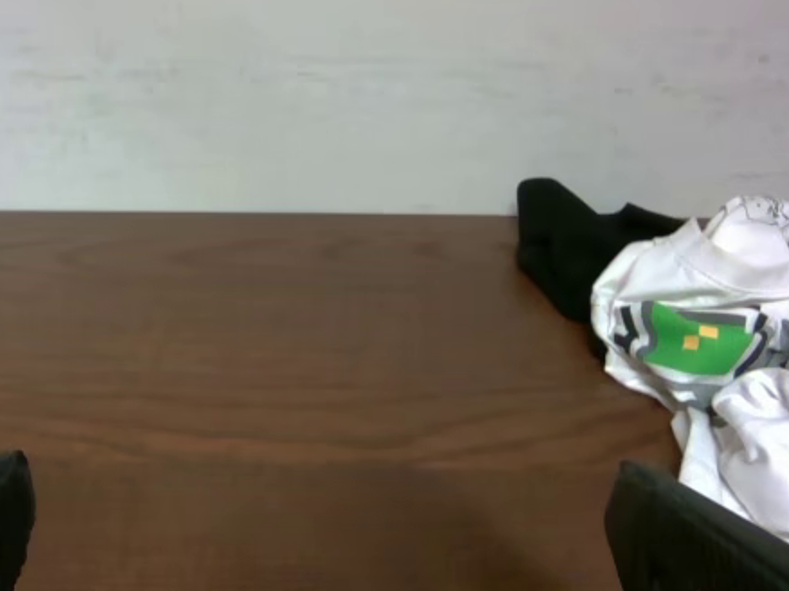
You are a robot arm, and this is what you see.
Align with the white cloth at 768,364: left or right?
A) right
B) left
A) right
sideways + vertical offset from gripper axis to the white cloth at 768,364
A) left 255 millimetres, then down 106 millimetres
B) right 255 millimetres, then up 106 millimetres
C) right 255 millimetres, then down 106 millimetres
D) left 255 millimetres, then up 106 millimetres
C) right 255 millimetres, then down 106 millimetres
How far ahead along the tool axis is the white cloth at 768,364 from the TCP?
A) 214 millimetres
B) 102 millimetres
A) 214 millimetres
